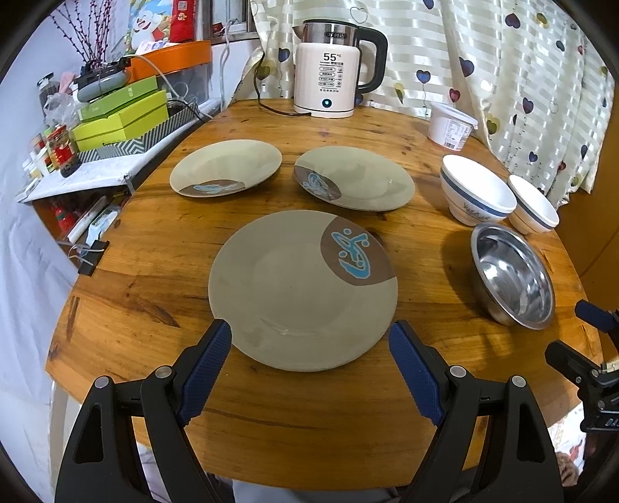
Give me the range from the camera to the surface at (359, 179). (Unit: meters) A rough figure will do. Roughly 0.28 m.
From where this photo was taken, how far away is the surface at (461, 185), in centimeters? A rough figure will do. That's 21 cm.
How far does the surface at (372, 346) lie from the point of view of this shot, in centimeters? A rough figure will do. 15 cm, roughly.
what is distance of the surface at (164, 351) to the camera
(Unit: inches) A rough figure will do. Around 6 in.
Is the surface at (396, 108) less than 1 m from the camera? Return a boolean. True
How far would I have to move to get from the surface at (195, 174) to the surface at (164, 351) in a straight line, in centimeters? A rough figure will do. Around 23 cm.
